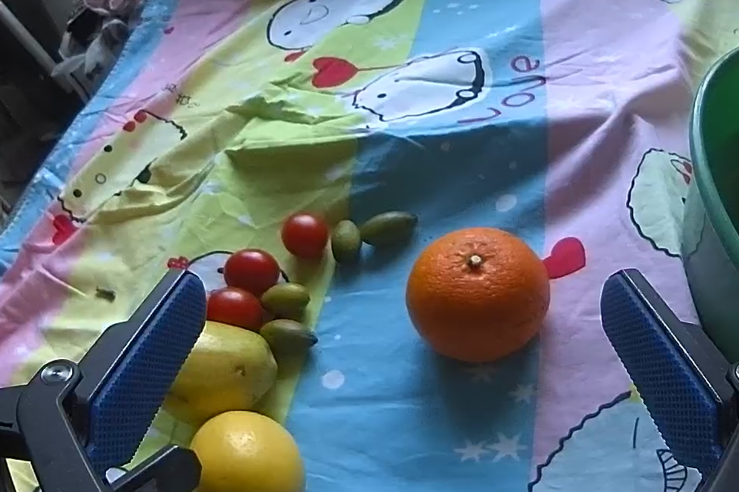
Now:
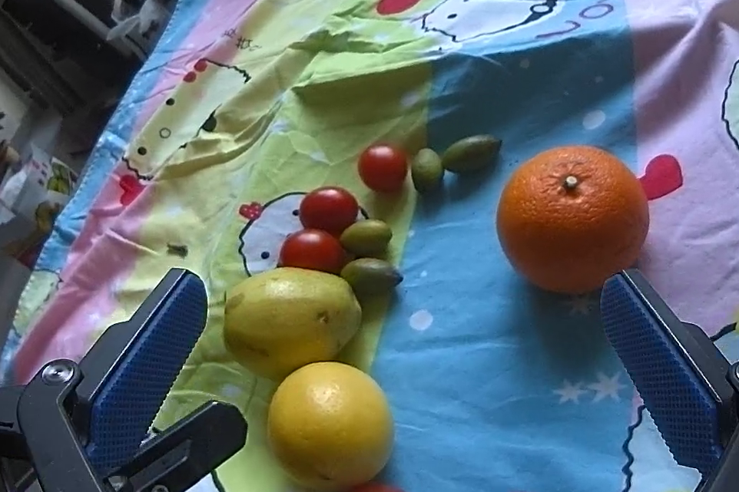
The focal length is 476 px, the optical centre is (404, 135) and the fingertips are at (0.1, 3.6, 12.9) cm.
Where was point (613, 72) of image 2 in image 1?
[527, 159]
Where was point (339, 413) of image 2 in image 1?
[255, 458]
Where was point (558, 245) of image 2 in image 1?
[461, 317]
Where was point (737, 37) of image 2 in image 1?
[649, 129]
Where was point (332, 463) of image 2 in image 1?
out of view
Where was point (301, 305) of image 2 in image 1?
[220, 358]
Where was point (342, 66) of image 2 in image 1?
[274, 134]
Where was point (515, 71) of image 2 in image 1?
[436, 153]
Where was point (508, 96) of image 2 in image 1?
[427, 176]
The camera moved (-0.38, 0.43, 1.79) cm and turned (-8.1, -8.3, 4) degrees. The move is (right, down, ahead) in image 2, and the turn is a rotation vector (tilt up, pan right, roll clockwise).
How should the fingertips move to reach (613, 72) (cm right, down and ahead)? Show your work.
Same point in image 1: (527, 159)
Lens distortion: too large to triangulate
Estimated depth ~ 24.0 cm
Right of the camera ~ 11.4 cm
Down from the camera ~ -3.4 cm
Offset = (right, down, depth) - fingertips = (11.4, -3.4, 24.0) - (0.1, 3.6, 12.9) = (11.3, -7.0, 11.1) cm
If I closed now, would that point be between the fingertips? no
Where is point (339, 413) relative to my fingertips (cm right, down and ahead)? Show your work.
Same point in image 1: (255, 458)
Lens distortion: too large to triangulate
Estimated depth ~ 15.1 cm
Right of the camera ~ -2.4 cm
Down from the camera ~ 10.2 cm
Offset = (right, down, depth) - fingertips = (-2.4, 10.2, 15.1) - (0.1, 3.6, 12.9) = (-2.5, 6.6, 2.2) cm
If I closed now, would that point be between the fingertips? no
